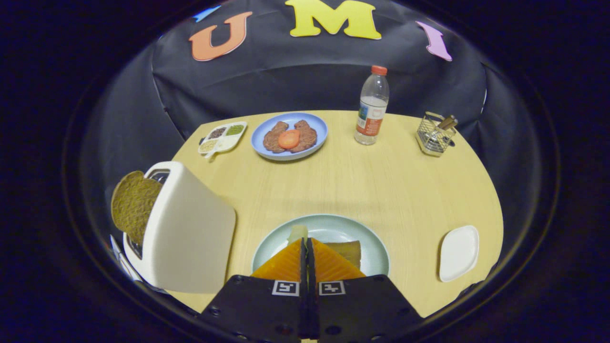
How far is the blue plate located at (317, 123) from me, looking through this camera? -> ~42.7 cm
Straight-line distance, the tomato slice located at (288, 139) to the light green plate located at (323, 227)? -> ~26.0 cm
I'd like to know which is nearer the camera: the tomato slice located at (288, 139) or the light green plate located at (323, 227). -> the light green plate
